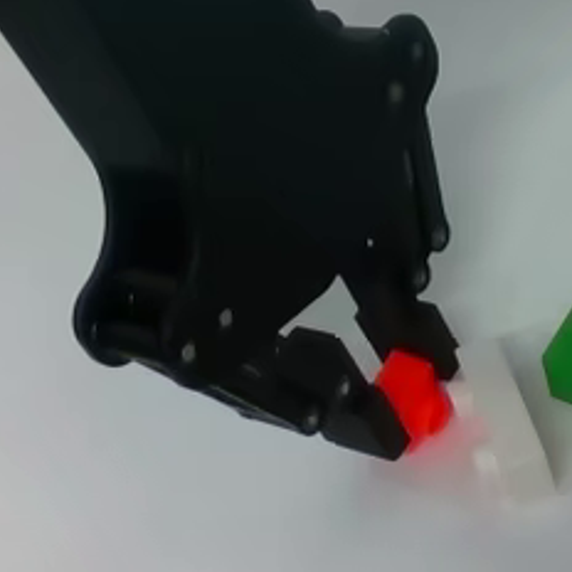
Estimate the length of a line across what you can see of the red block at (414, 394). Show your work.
True size ≈ 2.0 cm
Endpoints: (392, 351), (435, 434)
Apparent size = √((435 - 392)² + (434 - 351)²) = 93 px
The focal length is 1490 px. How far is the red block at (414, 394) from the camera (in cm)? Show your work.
Depth = focal length × true size / apparent size = 1490 × 2.0 / 93 = 32.0 cm
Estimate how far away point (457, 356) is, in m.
0.328
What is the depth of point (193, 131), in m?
0.232
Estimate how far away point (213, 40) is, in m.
0.229
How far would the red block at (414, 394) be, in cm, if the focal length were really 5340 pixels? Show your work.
Depth = focal length × true size / apparent size = 5340 × 2.0 / 93 = 114.8 cm
